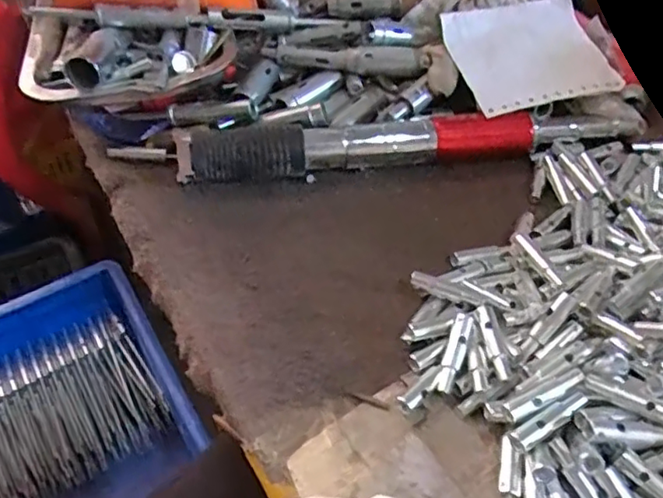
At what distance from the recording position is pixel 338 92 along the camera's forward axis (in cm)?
56.0

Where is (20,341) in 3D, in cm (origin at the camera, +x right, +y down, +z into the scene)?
(-32.4, 9.7, 63.3)

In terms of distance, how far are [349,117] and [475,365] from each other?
0.272 meters

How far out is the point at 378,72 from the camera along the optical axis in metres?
0.558

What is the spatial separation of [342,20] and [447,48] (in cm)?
10.6

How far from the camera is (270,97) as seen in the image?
0.561m

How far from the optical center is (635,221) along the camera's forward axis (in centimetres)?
45.5

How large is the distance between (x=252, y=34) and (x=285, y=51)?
3.6cm

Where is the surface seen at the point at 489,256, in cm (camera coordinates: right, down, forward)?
(11.7, 0.5, 44.9)

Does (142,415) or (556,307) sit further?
(142,415)

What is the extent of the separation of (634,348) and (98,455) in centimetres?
52.0

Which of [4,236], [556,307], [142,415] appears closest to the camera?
[556,307]

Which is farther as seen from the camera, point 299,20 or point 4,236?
point 4,236

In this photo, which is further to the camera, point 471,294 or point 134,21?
point 134,21

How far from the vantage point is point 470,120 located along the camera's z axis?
20.74 inches

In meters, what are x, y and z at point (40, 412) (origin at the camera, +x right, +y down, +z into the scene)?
(-0.303, 0.170, 0.632)

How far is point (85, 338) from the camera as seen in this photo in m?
0.649

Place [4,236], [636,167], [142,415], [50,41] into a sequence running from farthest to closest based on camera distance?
[4,236], [142,415], [50,41], [636,167]

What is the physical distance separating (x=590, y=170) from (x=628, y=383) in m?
0.221

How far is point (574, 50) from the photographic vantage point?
1.863 feet

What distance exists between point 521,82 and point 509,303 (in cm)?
24.1

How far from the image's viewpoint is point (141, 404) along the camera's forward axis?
0.643m

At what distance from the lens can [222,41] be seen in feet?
1.819
